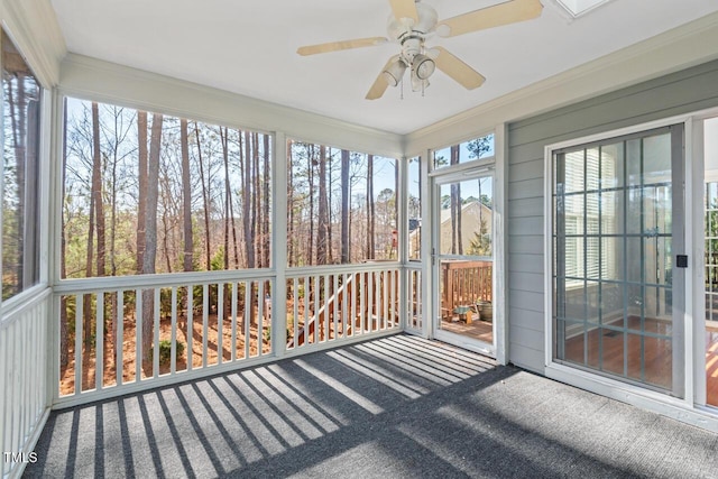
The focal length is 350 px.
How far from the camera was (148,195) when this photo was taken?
116 inches

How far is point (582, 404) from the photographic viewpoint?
2549 mm

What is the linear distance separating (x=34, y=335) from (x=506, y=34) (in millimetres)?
3518

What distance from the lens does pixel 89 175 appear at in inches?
105

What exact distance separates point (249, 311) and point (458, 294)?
2.30 metres

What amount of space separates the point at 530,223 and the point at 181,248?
3113mm

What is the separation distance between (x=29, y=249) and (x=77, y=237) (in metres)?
0.54

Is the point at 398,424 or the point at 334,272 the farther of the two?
the point at 334,272

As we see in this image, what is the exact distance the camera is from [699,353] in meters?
2.29

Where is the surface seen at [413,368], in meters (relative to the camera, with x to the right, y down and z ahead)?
(0.50, 1.20, 3.26)

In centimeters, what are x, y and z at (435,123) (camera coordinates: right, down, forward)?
(87, -130, 396)

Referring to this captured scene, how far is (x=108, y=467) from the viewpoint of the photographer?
1.88 meters

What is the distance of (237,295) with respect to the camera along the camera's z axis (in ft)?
11.2

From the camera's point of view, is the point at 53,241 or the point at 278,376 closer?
the point at 53,241

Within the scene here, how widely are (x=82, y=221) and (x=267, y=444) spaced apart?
84.2 inches

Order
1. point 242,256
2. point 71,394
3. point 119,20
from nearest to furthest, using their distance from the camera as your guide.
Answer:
point 119,20, point 71,394, point 242,256

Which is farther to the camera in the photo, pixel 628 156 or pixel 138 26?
pixel 628 156

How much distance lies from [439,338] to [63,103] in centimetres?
407

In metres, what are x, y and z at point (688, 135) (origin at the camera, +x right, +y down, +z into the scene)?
(2.15, -0.68, 2.30)

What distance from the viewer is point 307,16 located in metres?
2.09

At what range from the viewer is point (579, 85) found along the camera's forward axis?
275 cm

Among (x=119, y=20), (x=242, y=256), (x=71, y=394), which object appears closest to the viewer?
(x=119, y=20)

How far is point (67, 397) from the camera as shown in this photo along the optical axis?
8.35 feet
